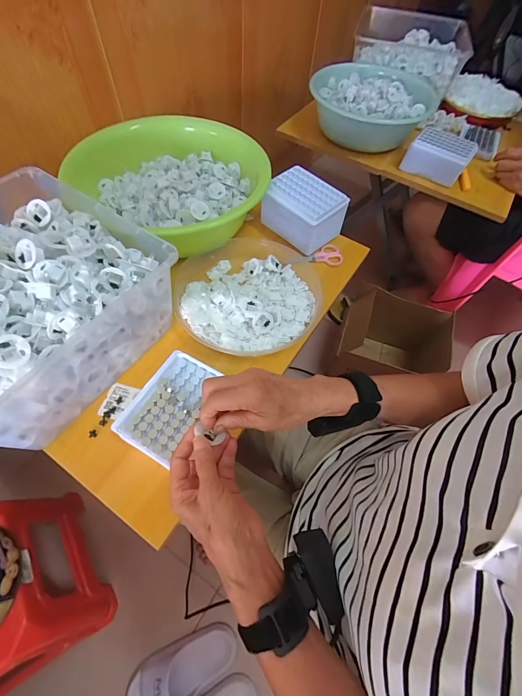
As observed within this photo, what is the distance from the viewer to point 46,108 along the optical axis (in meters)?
0.549

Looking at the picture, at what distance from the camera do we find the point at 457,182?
28.89 inches

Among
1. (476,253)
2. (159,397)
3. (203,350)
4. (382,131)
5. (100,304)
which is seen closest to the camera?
(100,304)

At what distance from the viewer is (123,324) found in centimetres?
38.2

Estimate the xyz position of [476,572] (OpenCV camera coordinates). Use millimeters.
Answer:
(116, 121, 169)

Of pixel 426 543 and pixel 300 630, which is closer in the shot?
pixel 426 543

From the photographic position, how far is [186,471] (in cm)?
31.3

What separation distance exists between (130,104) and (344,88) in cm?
51.5

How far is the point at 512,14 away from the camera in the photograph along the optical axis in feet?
4.191

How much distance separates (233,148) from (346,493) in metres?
0.619

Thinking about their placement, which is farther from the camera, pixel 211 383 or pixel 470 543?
pixel 211 383

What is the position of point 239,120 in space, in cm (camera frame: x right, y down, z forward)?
(-7.6, -79.5, 109.9)

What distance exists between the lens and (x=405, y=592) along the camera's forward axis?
0.197 metres

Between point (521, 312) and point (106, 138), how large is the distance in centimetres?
143.6

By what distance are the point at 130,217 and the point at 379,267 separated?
1044 millimetres

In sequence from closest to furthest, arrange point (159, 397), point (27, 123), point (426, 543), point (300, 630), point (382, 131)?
point (426, 543) < point (300, 630) < point (159, 397) < point (27, 123) < point (382, 131)

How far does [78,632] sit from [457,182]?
1.251 metres

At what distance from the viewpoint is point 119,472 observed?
15.23 inches

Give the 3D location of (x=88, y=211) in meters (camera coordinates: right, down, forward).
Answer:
(-0.247, -0.196, 0.451)

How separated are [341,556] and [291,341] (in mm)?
272

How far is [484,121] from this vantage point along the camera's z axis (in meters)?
0.896

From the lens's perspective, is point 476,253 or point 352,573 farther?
point 476,253

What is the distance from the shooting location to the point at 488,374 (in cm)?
29.9
